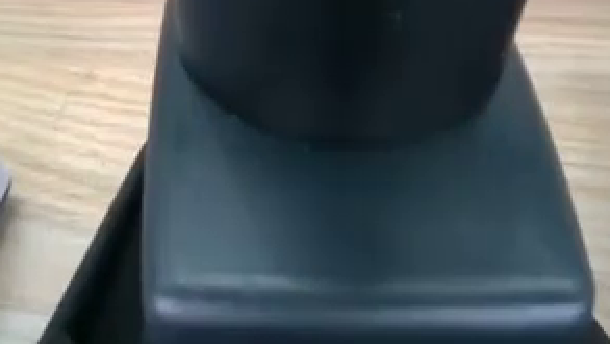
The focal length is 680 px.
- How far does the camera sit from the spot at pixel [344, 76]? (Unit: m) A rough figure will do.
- 0.06 m
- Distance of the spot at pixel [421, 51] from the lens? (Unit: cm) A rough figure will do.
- 6 cm
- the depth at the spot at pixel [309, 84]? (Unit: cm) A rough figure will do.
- 6 cm
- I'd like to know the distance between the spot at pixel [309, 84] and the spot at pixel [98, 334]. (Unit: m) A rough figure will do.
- 0.04 m
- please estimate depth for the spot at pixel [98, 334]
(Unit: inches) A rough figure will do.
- 3 in
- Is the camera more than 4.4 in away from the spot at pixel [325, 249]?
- No
